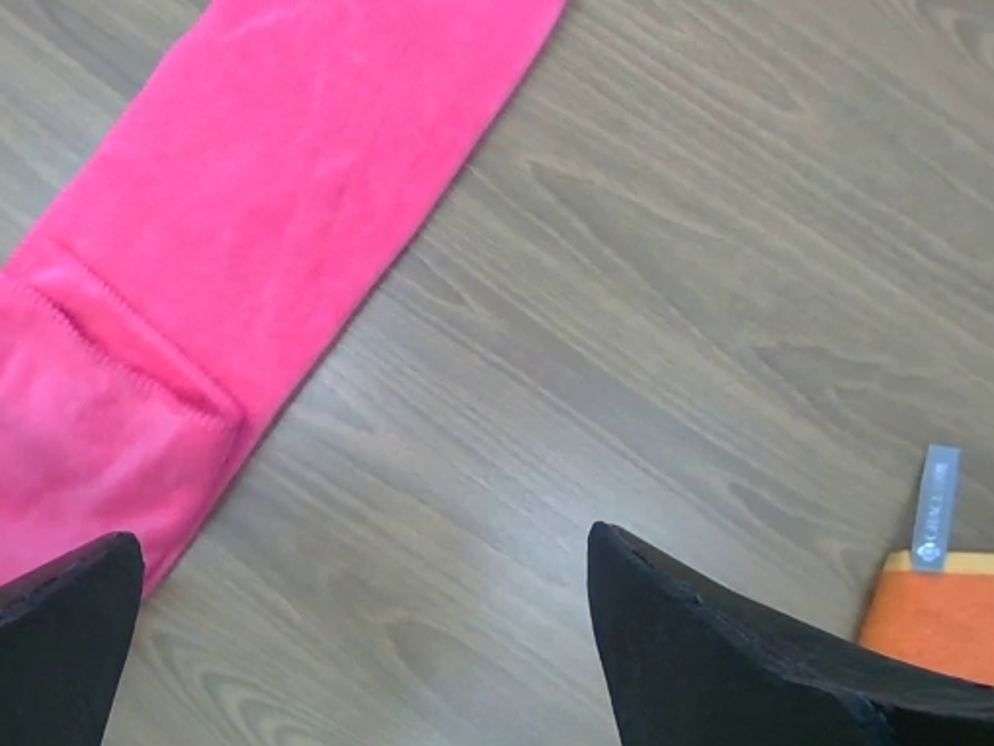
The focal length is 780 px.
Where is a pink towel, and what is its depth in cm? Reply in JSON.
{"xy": [114, 372], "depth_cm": 35.7}
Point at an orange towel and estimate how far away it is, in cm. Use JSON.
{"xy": [938, 621], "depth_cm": 32.4}
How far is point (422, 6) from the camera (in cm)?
36.3
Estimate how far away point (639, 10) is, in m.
0.36
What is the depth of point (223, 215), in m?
0.36
